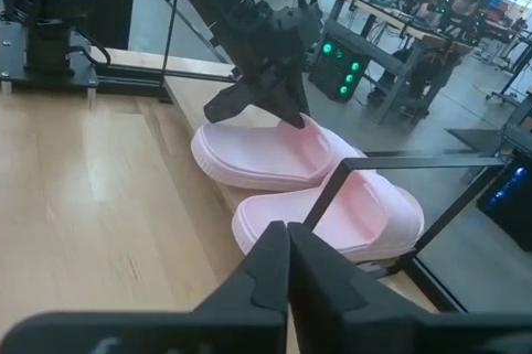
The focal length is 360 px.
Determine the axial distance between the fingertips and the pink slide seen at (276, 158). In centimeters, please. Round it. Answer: about 31 centimeters
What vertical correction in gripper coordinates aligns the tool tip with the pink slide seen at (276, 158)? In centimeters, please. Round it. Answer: 7 centimeters down
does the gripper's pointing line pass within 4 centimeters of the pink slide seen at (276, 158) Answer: no
